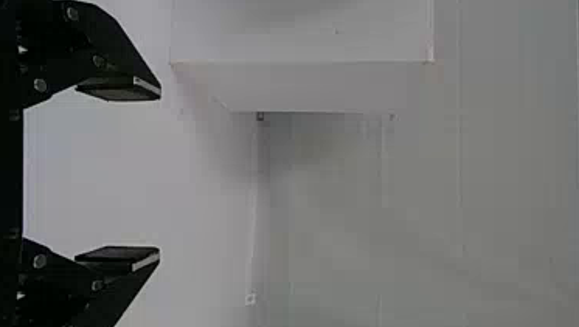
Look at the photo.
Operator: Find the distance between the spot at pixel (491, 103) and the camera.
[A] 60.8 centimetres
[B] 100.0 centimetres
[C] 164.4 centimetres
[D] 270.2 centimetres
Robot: B
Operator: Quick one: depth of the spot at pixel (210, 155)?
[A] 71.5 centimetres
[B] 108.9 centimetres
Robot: A
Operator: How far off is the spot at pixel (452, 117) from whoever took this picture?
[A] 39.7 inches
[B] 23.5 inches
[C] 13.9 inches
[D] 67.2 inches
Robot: A
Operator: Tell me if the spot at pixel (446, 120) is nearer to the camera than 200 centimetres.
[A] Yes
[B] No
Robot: A
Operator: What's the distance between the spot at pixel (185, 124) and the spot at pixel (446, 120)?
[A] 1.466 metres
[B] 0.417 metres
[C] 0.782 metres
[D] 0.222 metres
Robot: C
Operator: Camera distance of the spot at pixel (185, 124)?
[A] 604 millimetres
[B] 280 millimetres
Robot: A
